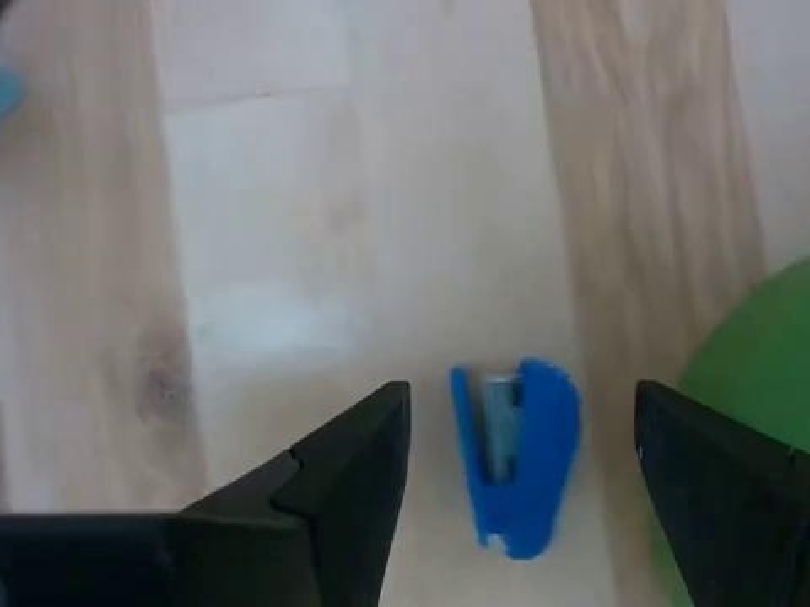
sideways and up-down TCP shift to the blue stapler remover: 0.1 cm to the left and 0.6 cm down
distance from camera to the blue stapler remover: 11.2 cm
